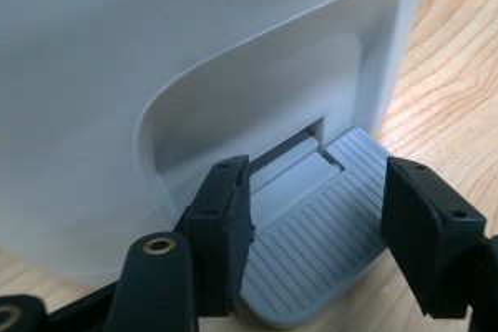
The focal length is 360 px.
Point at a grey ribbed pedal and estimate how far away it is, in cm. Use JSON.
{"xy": [314, 248], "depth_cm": 9.8}
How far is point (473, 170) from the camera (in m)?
0.138
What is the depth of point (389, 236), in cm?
9.2
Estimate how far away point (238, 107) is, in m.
0.086
